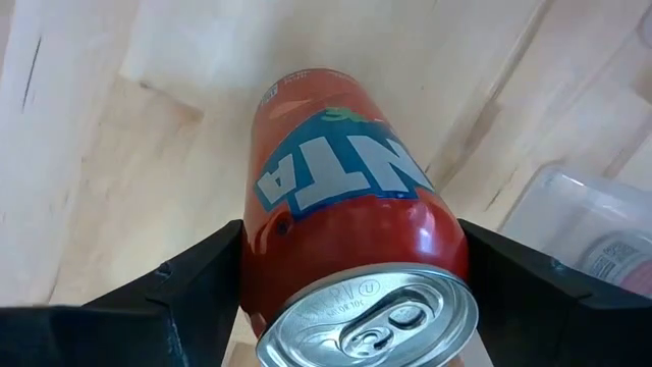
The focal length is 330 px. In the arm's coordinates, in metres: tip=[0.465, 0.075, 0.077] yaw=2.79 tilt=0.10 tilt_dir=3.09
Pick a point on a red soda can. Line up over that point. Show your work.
Red soda can: pixel (359, 300)
Spot straight below the gripper: (355, 238)
Error right in the image ≈ -0.006 m
Error up in the image ≈ 0.005 m (measured parallel to the ground, though from here the point appears below the landing spot)
Image right, in the arm's axes = (cos(yaw), sin(yaw)) = (cos(2.79), sin(2.79)) = (-0.939, 0.344)
Image up, in the arm's axes = (-sin(yaw), cos(yaw)) = (-0.344, -0.939)
Move = error right × image right + error up × image up = -0.006 × (-0.939, 0.344) + 0.005 × (-0.344, -0.939) = (0.004, -0.007) m
Target = tip + move = (0.465, 0.075) + (0.004, -0.007) = (0.469, 0.068) m
Distance to move = √(0.004² + (-0.007)²) = 0.008 m
Lined up already (within 0.02 m)? 0.008 < 0.02, so yes
